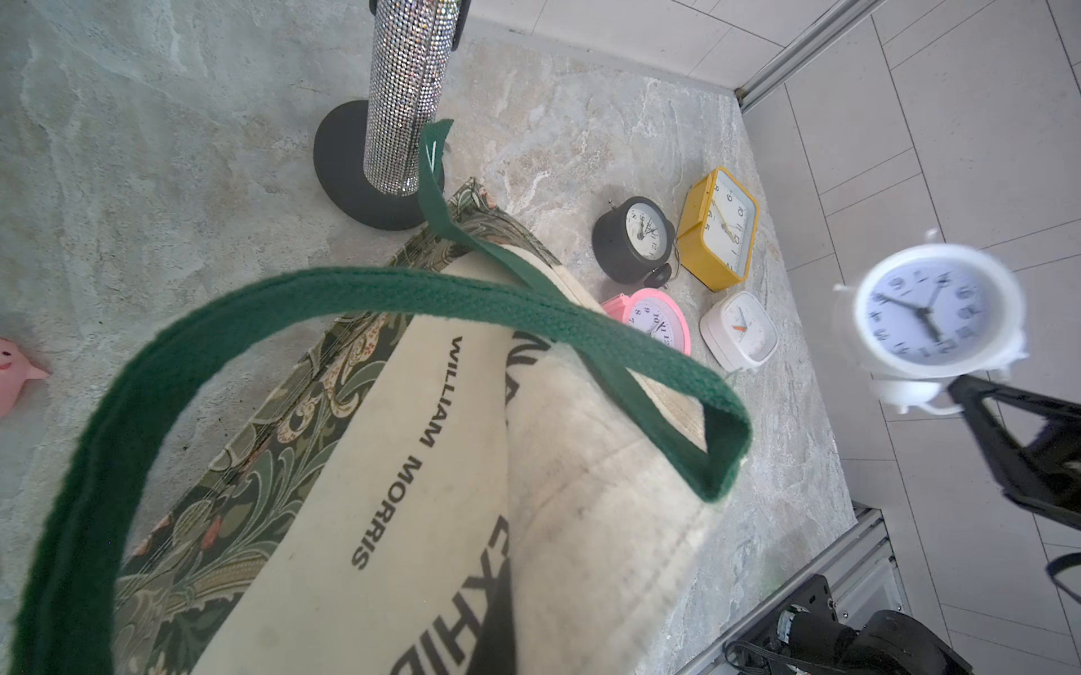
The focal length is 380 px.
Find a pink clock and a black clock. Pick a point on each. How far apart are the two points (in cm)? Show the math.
Pink clock: at (647, 310), depth ≈ 45.5 cm
Black clock: at (632, 230), depth ≈ 43.9 cm
Offset across the image ≈ 8.9 cm
Depth offset = 45.5 - 43.9 = 1.6 cm
Distance = sqrt(offset across the image^2 + depth offset^2) = sqrt(8.9^2 + 1.6^2) = 9.0 cm
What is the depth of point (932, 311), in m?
0.258
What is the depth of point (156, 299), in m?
0.260
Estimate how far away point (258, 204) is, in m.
0.298
